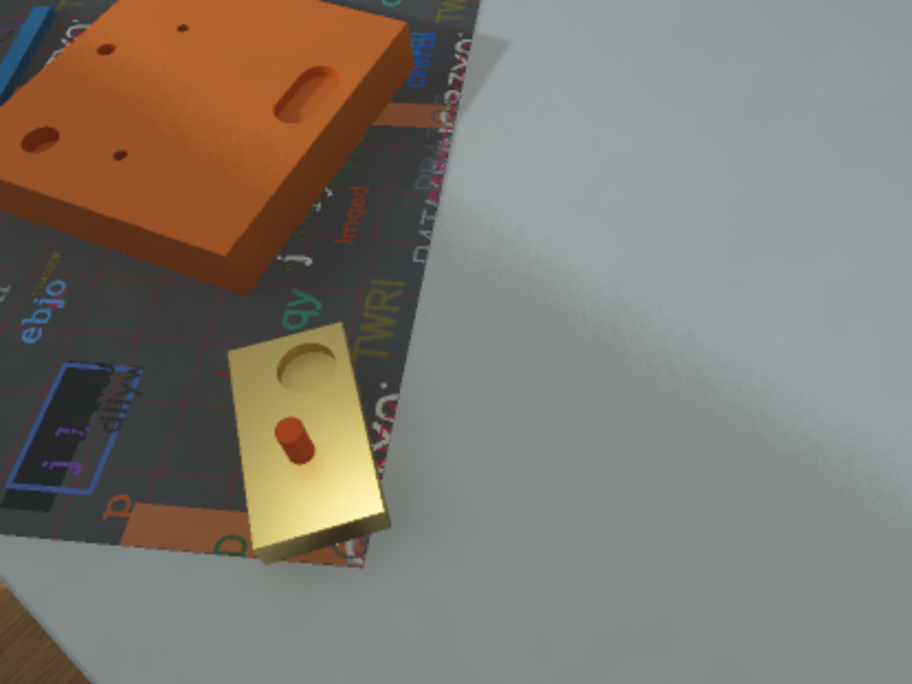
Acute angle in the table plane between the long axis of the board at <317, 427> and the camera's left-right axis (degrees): 75 degrees
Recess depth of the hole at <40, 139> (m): 0.011 m
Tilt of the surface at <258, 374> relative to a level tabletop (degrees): 0 degrees
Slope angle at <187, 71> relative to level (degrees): 0 degrees
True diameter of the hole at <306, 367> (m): 0.028 m
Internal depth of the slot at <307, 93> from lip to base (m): 0.007 m
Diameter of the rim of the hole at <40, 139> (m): 0.021 m
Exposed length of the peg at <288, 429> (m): 0.022 m
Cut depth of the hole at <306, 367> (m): 0.008 m
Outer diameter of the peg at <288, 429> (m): 0.012 m
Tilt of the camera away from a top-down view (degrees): 34 degrees
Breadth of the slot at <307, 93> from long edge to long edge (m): 0.026 m
